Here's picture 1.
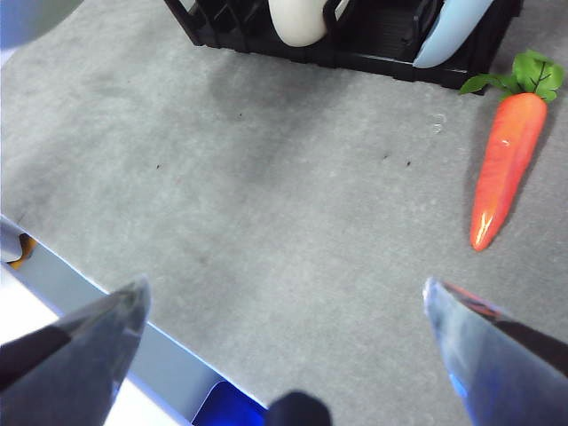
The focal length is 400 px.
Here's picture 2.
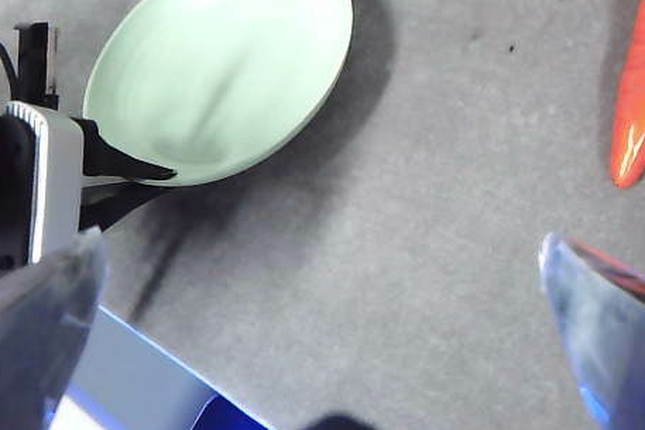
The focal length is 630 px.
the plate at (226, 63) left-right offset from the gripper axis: 7 centimetres to the left
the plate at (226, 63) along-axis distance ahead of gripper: 32 centimetres
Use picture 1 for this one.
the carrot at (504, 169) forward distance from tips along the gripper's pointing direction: 20 centimetres
